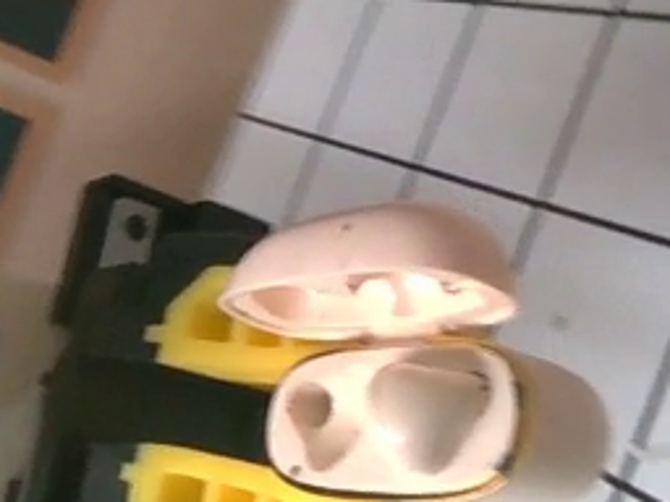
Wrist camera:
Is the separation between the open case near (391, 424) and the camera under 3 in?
no
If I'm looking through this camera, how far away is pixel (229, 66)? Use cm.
80.1 cm from the camera.
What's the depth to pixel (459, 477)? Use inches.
Maybe 5.4 in.
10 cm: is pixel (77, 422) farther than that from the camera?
yes
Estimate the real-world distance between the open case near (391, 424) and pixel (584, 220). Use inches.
Just about 13.8 in.
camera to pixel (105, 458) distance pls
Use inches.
7.7 in or so.
